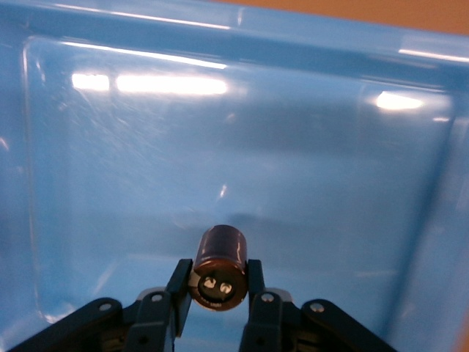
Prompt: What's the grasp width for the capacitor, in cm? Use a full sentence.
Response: A gripper closing on the capacitor needs an opening of about 2.6 centimeters.

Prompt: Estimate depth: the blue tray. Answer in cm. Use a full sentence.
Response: The blue tray appears at a camera distance of 18.7 centimeters.

